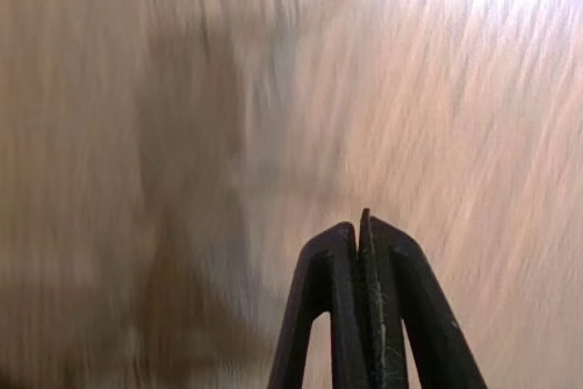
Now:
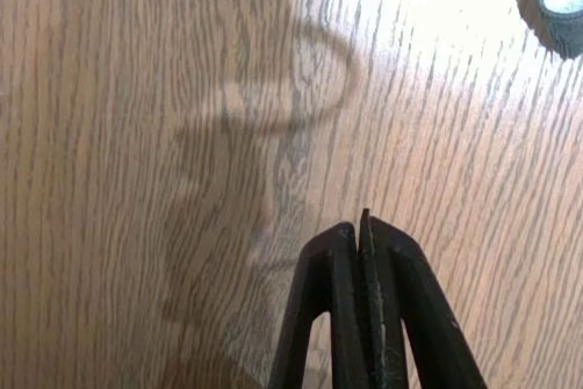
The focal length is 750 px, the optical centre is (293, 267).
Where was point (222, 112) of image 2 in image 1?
[200, 23]
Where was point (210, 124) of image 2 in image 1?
[188, 37]
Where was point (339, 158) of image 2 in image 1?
[325, 78]
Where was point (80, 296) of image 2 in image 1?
[48, 214]
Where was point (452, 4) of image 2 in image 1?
out of view
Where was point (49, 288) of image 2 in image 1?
[15, 205]
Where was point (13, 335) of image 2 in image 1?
out of view
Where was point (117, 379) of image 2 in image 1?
[87, 300]
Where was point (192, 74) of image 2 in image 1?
out of view
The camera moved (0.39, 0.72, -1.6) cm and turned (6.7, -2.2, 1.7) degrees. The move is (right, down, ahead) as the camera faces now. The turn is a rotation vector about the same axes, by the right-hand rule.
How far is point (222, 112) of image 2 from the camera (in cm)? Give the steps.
Match in image 1: (200, 23)
Lens distortion: small
Without the rotation = (200, 23) rotated by (-6.7, 2.2, -1.7) degrees = (226, 120)
Disparity in y = 120 - 112 = 8 px, too small to triangulate
Estimated depth: about 44.5 cm
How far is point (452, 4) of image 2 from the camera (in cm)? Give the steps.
Match in image 1: out of view, so can't triangulate
Estimated depth: about 41.8 cm
